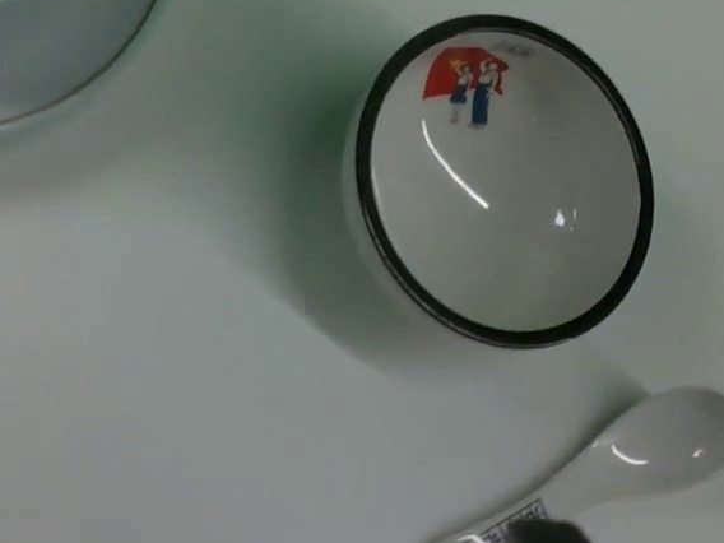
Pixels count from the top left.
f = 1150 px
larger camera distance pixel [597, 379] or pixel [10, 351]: pixel [597, 379]
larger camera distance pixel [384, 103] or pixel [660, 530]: pixel [660, 530]
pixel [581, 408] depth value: 0.47 m
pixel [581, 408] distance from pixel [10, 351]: 0.23 m
